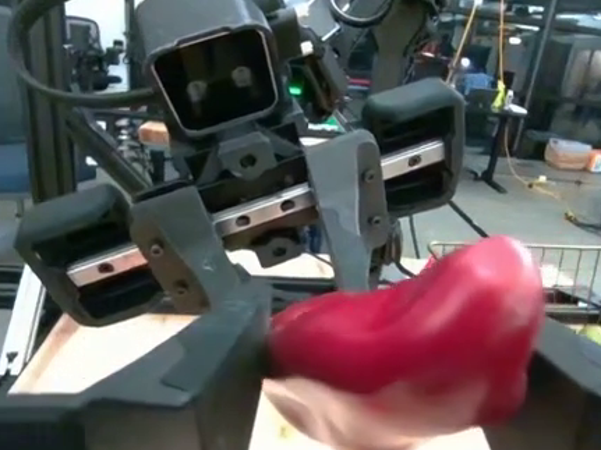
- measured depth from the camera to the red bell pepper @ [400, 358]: 7 cm
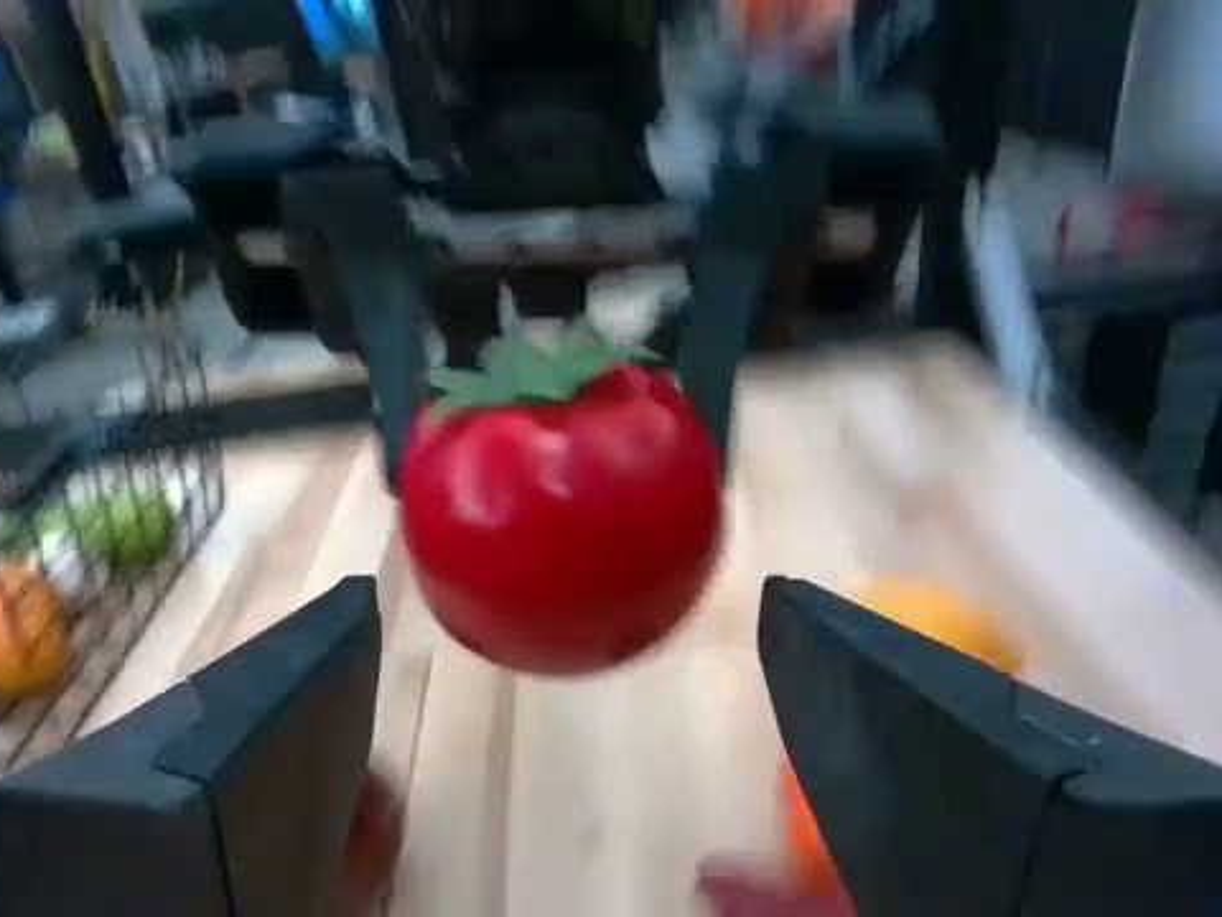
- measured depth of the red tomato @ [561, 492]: 14 cm
